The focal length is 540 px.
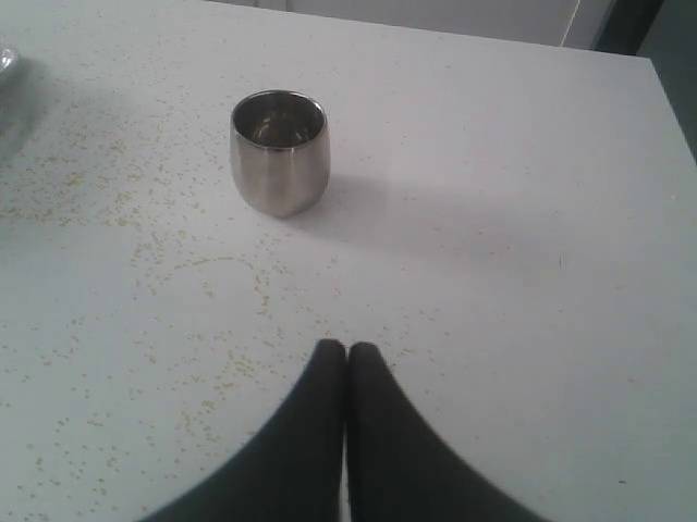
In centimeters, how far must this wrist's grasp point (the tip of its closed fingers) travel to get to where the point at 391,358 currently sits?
23.5

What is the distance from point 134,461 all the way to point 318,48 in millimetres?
443

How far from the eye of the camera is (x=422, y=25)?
3.491 ft

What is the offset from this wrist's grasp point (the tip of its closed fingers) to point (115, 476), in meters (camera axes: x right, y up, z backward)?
(-0.125, -0.098, -0.175)

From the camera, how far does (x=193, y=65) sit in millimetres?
548

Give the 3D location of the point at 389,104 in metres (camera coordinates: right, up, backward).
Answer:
(0.041, 0.131, -0.525)

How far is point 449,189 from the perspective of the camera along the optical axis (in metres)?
0.45

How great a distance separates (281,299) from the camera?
0.37 meters

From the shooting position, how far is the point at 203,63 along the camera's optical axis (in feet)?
1.81

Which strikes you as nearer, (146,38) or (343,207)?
(343,207)

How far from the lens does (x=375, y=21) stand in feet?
3.51

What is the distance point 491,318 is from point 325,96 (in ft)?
0.91

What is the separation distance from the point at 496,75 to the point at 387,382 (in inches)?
20.92

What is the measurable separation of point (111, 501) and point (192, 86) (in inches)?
14.76

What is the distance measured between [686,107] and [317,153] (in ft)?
2.34

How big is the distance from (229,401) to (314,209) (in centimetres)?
16.7

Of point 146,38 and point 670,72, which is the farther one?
point 670,72

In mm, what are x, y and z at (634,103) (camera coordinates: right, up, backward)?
(290, 136, -547)

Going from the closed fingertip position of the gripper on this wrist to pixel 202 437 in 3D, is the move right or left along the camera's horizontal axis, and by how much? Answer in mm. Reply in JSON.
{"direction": "left", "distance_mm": 83}

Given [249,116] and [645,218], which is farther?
[645,218]

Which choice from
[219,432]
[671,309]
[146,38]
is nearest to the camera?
[219,432]

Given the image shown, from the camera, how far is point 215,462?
0.30 m

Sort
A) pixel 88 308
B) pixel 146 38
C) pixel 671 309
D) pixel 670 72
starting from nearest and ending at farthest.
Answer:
pixel 88 308
pixel 671 309
pixel 146 38
pixel 670 72

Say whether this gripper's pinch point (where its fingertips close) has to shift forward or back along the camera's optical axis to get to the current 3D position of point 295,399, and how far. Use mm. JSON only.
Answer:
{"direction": "back", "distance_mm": 31}

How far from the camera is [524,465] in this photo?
31.0cm

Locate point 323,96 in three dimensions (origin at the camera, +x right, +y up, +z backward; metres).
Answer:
(-0.023, 0.140, -0.528)

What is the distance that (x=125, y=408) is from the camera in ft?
1.05
